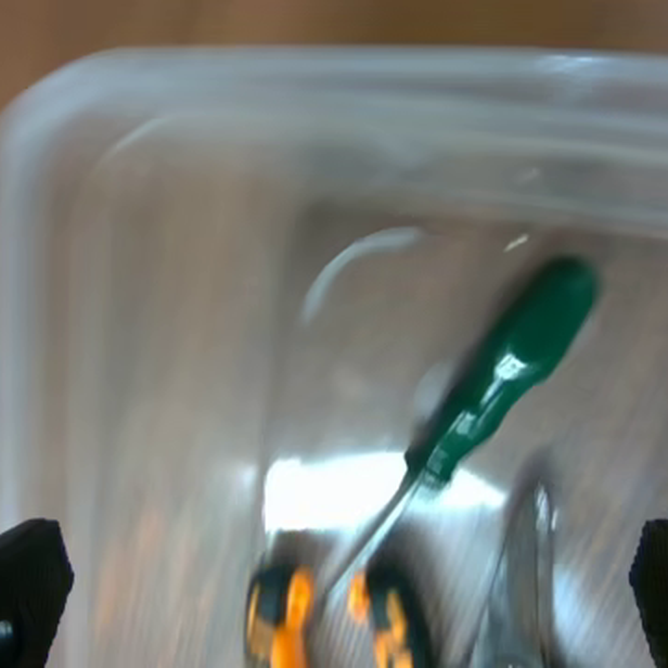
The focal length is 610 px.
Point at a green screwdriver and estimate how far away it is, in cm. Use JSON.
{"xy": [522, 351], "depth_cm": 16.3}
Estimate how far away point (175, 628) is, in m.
0.209
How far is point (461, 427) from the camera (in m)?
0.171
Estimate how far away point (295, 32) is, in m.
0.159
